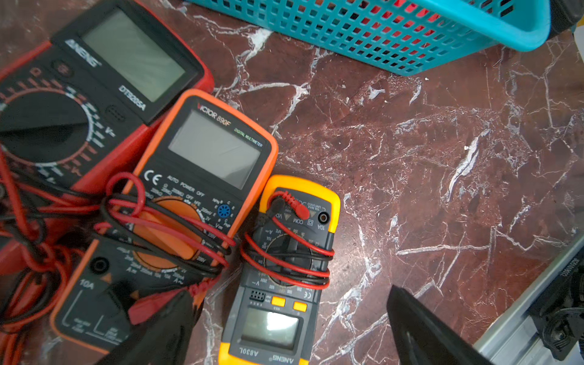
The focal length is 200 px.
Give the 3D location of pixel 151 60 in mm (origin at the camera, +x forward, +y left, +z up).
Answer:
(152, 105, 84)

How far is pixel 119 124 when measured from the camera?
5.60 inches

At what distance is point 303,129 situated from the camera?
215 mm

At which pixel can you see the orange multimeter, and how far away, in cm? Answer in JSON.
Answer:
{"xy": [195, 189], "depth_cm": 14.1}

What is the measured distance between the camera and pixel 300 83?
0.717ft

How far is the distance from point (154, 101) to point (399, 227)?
260 mm

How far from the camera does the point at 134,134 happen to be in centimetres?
14.4

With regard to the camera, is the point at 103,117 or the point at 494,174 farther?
the point at 494,174

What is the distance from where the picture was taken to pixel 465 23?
0.461 feet

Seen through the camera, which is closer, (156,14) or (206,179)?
(206,179)

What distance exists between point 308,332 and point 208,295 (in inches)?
3.46

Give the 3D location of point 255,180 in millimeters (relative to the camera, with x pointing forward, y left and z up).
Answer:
(153, 26, 1)

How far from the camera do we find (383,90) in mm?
247

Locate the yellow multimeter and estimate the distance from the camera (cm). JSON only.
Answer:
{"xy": [285, 268], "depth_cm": 15.0}

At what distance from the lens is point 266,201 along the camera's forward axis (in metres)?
0.158

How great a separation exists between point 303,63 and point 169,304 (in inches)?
8.88

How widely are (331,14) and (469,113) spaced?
243 mm

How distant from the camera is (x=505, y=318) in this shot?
0.857 ft

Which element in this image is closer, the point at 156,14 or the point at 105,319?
the point at 105,319

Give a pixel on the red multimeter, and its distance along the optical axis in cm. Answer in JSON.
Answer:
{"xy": [79, 110], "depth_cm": 13.6}
